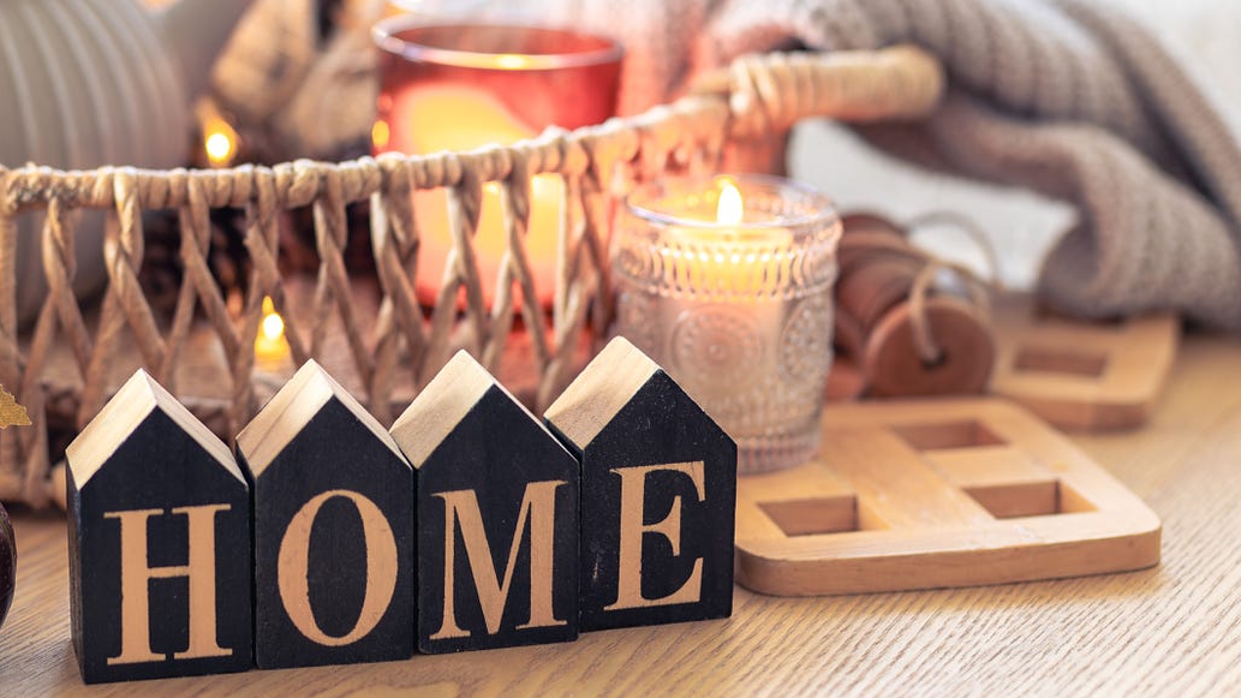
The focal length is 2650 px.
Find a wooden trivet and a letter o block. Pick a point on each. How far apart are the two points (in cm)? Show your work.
Wooden trivet: pixel (937, 506), depth ≈ 67.5 cm
Letter o block: pixel (327, 529), depth ≈ 59.7 cm
Offset across the image ≈ 15.5 cm
Depth offset = 67.5 - 59.7 = 7.8 cm
Straight-line distance = √(offset across the image² + depth offset²) = √(15.5² + 7.8²) = 17.4 cm
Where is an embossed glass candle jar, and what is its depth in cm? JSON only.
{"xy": [735, 305], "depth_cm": 67.4}
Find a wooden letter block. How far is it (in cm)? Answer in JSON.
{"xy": [159, 541], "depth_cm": 59.1}
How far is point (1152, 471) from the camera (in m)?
0.72
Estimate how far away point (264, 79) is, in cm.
84.6
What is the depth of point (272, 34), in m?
0.85
